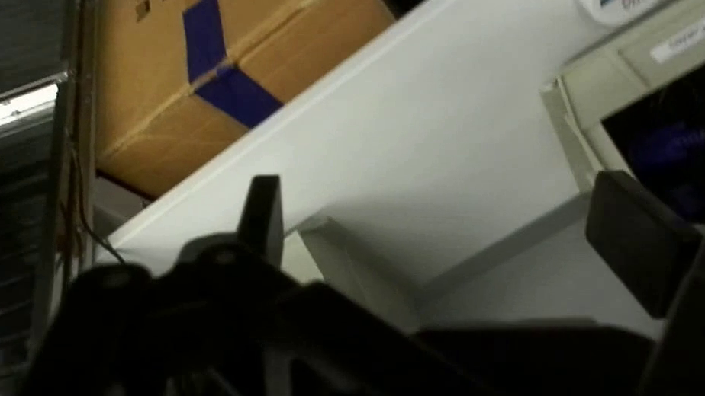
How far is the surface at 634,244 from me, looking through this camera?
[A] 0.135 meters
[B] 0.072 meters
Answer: A
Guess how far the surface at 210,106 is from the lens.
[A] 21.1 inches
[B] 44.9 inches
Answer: A
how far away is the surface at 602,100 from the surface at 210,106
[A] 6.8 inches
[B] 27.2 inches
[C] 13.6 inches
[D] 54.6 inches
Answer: C
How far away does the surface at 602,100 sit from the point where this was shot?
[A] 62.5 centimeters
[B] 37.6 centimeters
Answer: B
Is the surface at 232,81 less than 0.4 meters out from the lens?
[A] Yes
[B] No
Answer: B
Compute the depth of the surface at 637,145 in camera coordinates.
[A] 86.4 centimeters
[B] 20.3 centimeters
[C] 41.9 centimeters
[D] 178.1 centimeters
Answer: C
